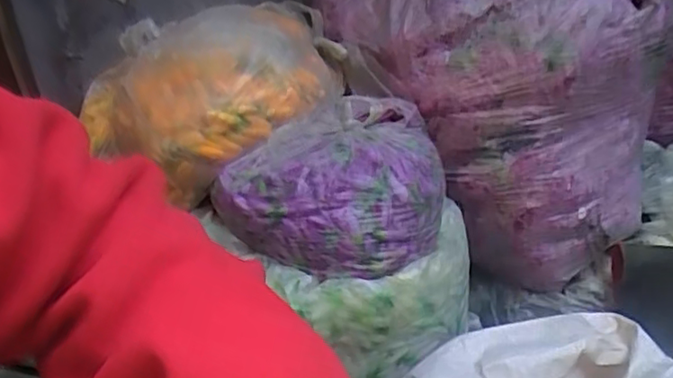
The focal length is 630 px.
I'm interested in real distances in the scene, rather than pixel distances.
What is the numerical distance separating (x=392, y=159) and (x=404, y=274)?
0.14 meters

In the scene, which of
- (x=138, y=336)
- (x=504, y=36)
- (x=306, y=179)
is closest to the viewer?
(x=138, y=336)

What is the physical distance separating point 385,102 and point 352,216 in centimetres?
19.3

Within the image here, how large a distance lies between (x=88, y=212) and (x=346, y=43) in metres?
0.69

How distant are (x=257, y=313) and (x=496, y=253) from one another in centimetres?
70.2

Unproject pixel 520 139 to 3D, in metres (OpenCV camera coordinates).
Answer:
(0.248, -0.066, 0.849)

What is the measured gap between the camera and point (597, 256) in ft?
3.02

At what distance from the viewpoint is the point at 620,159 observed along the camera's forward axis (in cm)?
90.2

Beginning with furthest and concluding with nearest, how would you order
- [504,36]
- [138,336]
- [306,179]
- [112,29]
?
[112,29] → [504,36] → [306,179] → [138,336]

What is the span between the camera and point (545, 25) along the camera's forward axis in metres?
0.81

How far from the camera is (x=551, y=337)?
19.36 inches

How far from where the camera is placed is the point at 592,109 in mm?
855

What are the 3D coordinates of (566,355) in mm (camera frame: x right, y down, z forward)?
(173, 125, 474)

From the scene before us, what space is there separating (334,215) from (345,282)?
0.262ft

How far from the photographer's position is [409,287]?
74.9cm

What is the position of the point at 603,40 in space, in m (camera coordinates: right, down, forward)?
(0.342, -0.190, 0.810)

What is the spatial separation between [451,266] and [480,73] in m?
0.26

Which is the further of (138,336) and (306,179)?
(306,179)

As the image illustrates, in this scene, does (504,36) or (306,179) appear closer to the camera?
(306,179)

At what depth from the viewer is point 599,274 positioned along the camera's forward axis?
93.4 cm

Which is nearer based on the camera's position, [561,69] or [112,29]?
[561,69]

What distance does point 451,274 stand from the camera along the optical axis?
0.79 m

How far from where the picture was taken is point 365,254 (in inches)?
28.88
